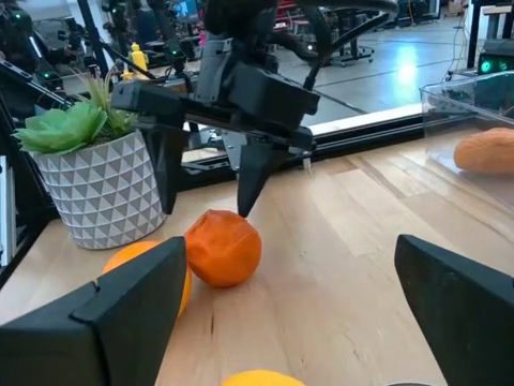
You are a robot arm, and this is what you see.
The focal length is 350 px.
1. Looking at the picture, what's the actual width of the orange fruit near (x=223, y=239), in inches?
2.7 in
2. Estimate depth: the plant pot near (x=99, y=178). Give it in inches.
14.9 in
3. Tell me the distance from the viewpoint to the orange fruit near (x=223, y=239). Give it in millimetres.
307 mm
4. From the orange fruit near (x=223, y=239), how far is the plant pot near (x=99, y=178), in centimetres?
16.9 cm
